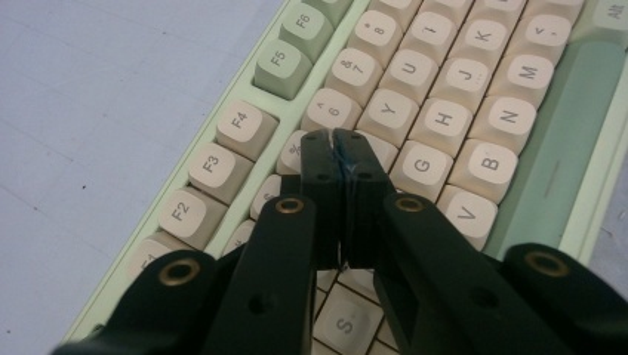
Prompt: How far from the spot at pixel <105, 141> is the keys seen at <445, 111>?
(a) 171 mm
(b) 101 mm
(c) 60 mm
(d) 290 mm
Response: a

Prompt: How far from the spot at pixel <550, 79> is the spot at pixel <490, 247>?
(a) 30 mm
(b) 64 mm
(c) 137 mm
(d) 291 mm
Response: b

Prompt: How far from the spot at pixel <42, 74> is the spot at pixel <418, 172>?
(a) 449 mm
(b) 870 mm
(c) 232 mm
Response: c

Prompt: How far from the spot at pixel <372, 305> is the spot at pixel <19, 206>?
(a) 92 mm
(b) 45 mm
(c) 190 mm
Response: c

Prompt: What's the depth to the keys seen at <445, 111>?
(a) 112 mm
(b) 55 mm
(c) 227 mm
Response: a

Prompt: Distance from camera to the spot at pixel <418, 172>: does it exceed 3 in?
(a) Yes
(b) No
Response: a

